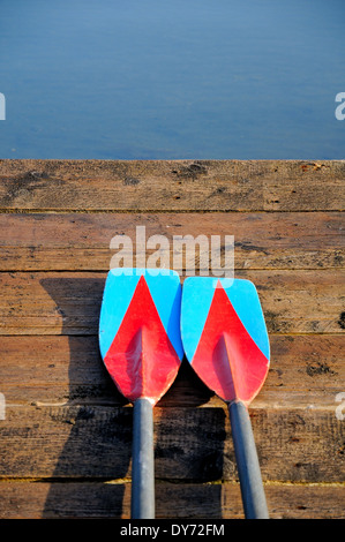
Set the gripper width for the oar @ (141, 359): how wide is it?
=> 0.16 m
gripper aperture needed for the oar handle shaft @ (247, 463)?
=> 0.04 m
